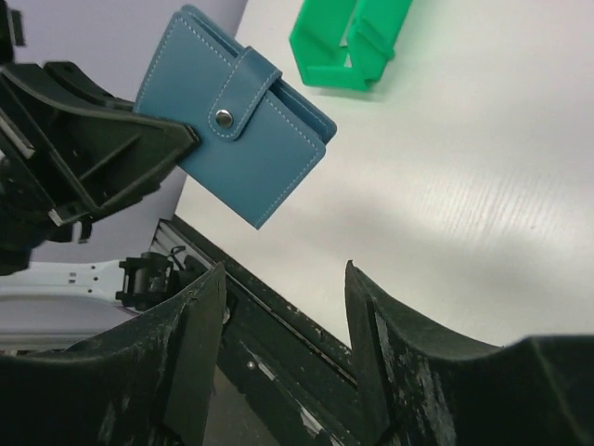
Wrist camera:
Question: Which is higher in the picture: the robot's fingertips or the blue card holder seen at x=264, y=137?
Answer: The blue card holder seen at x=264, y=137 is higher in the picture.

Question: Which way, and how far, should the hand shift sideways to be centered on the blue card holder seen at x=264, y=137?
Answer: Roughly 0.011 metres left.

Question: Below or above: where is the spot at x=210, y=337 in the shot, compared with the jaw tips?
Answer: In the shot, the spot at x=210, y=337 is below the jaw tips.

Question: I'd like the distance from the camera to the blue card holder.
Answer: Depth: 0.190 metres.

